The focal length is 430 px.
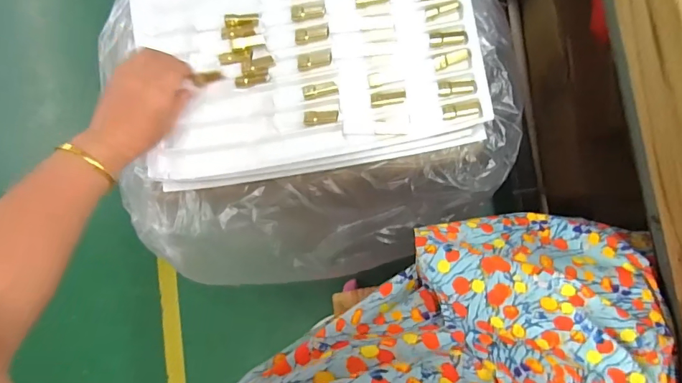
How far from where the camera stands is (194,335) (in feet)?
3.123

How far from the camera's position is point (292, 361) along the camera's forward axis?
0.312m

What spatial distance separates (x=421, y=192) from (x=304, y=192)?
0.151 m

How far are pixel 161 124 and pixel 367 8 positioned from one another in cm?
26.5

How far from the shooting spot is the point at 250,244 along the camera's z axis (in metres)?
0.569

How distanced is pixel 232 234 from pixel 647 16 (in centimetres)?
48.4

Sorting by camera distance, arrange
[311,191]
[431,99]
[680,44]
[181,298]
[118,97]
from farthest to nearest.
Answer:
[181,298] > [311,191] > [431,99] > [118,97] > [680,44]

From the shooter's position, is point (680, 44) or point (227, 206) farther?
point (227, 206)

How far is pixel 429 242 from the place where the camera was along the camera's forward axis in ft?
1.300

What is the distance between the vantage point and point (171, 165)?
1.716ft

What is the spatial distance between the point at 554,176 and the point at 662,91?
0.493 meters

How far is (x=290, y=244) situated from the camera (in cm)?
57.4

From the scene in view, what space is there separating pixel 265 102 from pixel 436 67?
7.95 inches

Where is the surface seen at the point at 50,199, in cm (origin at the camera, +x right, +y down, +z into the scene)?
(-23.4, 0.7, 34.9)

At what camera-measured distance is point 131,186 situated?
63.4cm

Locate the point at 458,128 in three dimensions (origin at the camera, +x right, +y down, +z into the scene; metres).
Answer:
(0.131, -0.071, 0.486)

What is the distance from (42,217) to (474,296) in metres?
0.353

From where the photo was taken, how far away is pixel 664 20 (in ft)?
1.061

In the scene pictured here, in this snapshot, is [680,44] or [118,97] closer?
[680,44]

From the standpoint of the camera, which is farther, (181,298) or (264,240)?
(181,298)

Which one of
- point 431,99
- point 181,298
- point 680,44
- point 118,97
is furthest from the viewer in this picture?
point 181,298

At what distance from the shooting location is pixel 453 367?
0.288 metres

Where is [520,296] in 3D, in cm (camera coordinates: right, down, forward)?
(14.8, 8.7, 35.9)
